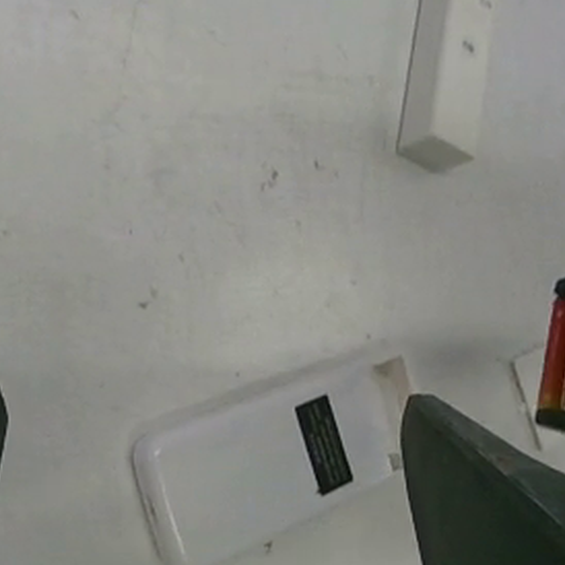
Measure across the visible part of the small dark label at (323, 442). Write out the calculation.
True size ≈ 3.5 cm
Endpoints: (311, 401), (336, 486)
Apparent size = √((336 - 311)² + (486 - 401)²) = 89 px
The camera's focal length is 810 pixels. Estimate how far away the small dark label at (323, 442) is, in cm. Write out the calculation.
Depth = focal length · true size / apparent size = 810 · 3.5 / 89 = 31.9 cm
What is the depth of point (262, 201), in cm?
34.3
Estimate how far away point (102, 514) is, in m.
0.291
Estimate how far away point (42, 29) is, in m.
0.303
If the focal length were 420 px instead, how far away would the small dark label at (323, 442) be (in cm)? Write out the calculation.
Depth = focal length · true size / apparent size = 420 · 3.5 / 89 = 16.5 cm
